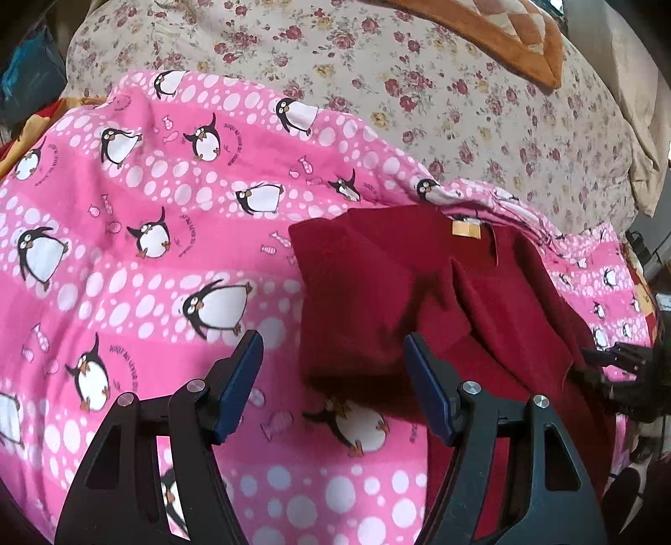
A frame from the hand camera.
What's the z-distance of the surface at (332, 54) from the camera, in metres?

The surface at (332, 54) has a depth from the camera of 0.255 metres.

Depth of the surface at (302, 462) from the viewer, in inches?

Along the camera's viewing axis, the surface at (302, 462) is 4.7 inches out.

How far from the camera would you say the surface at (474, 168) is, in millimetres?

In camera coordinates, the surface at (474, 168) has a depth of 323 millimetres.

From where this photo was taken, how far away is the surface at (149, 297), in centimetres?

The surface at (149, 297) sits 17.0 centimetres from the camera.

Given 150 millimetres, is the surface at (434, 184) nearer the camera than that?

no

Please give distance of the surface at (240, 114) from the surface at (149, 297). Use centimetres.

The segment joining the surface at (240, 114) and the surface at (149, 297) has a length of 22.7 centimetres.

